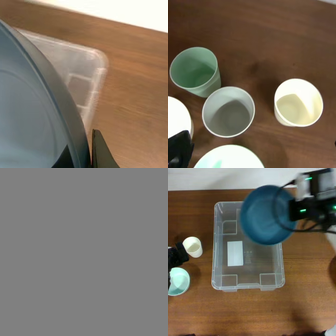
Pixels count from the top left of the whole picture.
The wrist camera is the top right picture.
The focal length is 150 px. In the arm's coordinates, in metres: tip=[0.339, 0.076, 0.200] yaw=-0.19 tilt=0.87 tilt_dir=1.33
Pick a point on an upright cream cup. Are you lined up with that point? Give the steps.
Upright cream cup: at (298, 102)
Where the gripper would land if lowered straight down: (258, 147)
Error right in the picture ≈ 0.079 m
Error up in the picture ≈ 0.085 m
Picture right, in the arm's axes = (cos(yaw), sin(yaw)) = (cos(-0.19), sin(-0.19)) = (0.982, -0.189)
Picture up, in the arm's axes = (-sin(yaw), cos(yaw)) = (0.189, 0.982)
Move = error right × picture right + error up × picture up = 0.079 × (0.982, -0.189) + 0.085 × (0.189, 0.982) = (0.094, 0.069) m
Target = tip + move = (0.339, 0.076) + (0.094, 0.069) = (0.433, 0.145) m
Length of the move = √(0.094² + 0.069²) = 0.117 m
Lined up (within 0.02 m)? 0.117 ≥ 0.02, so no
